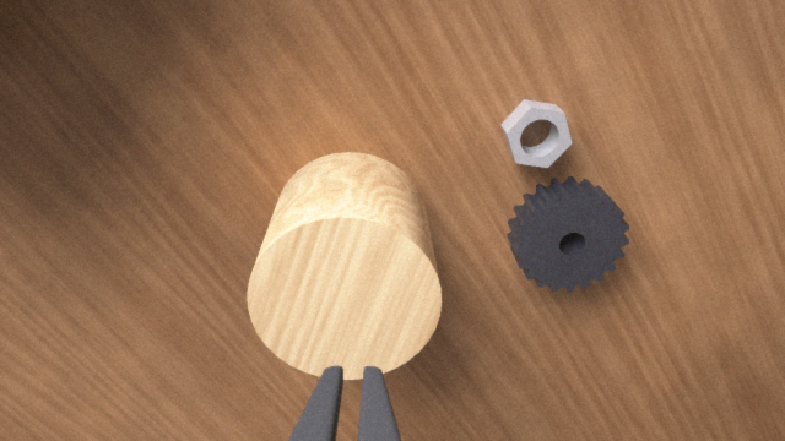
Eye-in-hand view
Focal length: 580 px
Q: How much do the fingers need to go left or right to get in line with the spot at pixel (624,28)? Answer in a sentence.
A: I'd say 8.1 centimeters to the right.
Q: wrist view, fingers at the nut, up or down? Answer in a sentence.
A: Go up.
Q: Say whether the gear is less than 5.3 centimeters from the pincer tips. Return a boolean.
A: False
